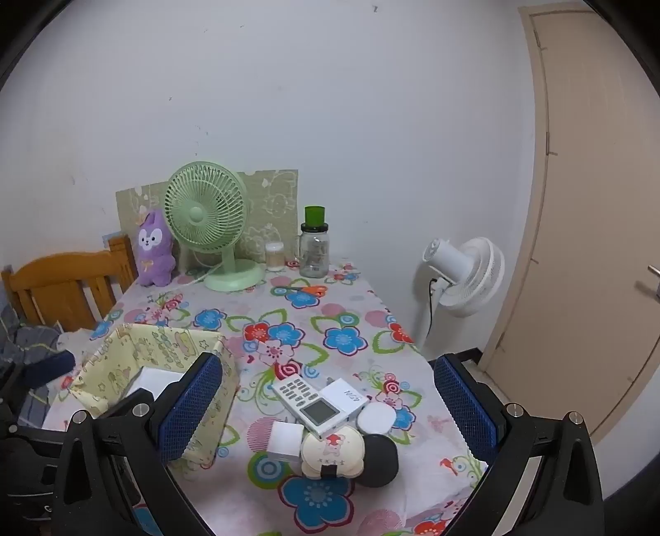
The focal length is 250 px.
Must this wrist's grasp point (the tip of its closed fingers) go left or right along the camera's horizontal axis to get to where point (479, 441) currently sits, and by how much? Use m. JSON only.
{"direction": "right", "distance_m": 0.051}

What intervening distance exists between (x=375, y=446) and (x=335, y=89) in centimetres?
82.4

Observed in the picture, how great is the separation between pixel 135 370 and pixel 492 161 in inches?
49.32

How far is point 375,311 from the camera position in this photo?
1.792 ft

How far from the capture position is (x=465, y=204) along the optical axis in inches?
33.06

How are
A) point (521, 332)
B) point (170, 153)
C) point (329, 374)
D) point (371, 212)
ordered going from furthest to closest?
point (521, 332)
point (371, 212)
point (170, 153)
point (329, 374)

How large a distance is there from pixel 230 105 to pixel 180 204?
0.338 metres

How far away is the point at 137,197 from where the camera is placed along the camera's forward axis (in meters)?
0.583

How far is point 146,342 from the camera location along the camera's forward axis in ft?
1.031

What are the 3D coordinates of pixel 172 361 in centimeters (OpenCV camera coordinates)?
(-24.2, 12.3, 32.8)

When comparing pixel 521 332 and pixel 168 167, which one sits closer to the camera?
pixel 168 167

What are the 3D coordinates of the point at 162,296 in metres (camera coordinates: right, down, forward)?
(-0.439, 0.036, 0.571)

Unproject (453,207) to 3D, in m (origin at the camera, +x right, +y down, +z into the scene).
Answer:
(0.471, -0.281, 0.838)

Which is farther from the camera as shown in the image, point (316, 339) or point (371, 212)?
point (371, 212)

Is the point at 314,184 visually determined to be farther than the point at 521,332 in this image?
No

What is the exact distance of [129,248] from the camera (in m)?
0.626

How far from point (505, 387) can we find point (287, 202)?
1.418m

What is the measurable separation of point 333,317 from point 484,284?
18.59 inches

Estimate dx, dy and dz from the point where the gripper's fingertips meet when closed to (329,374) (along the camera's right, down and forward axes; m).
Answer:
(0.002, 0.108, 0.251)

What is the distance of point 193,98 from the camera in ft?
1.639

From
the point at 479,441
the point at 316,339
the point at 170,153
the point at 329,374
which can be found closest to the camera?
the point at 479,441

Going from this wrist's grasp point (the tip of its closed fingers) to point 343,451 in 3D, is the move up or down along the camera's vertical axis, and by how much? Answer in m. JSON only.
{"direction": "down", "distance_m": 0.155}

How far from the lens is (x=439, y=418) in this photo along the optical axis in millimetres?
298

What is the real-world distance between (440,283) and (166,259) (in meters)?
0.847

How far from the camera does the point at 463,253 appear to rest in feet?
2.433

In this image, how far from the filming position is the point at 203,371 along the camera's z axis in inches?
3.52

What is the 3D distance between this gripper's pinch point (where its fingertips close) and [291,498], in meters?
0.216
